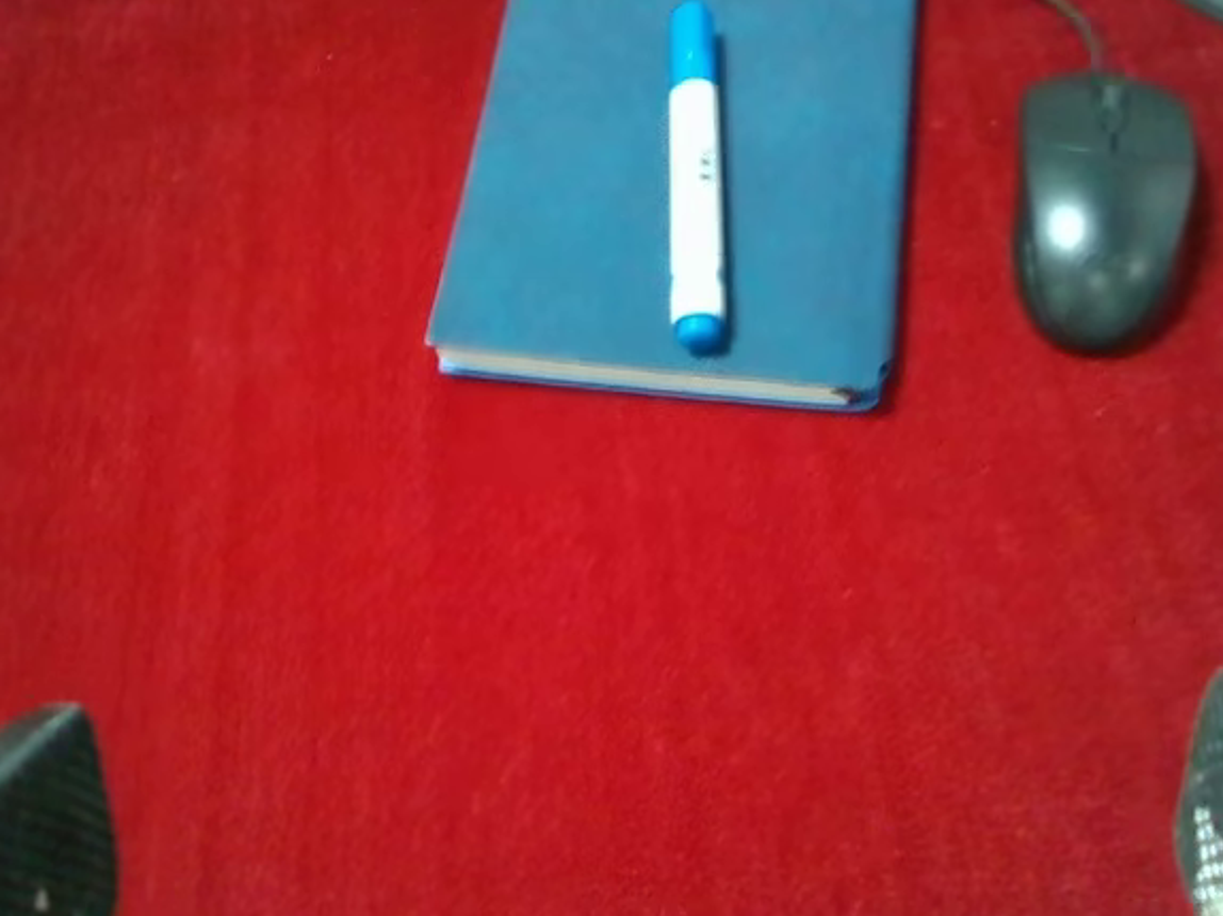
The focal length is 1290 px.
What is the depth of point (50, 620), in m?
0.427
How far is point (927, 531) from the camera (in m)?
0.410
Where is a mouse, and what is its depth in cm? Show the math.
Position in the image: (1106, 205)
Endpoints: (1101, 353), (1112, 76)
Span in pixels = sqrt((1112 - 1101)^2 + (353 - 76)^2) = 277 px
True span ≈ 9.7 cm
Distance = focal length * true span / span in pixels = 1290 * 9.7 / 277 = 45.2 cm
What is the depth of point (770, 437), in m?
0.431
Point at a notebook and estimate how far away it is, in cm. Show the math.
Position in the image: (557, 205)
Endpoints: (476, 147), (907, 182)
Span in pixels = sqrt((907 - 476)^2 + (182 - 147)^2) = 432 px
True span ≈ 15.5 cm
Distance = focal length * true span / span in pixels = 1290 * 15.5 / 432 = 46.3 cm
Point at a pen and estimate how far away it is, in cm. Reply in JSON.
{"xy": [691, 173], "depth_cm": 44.6}
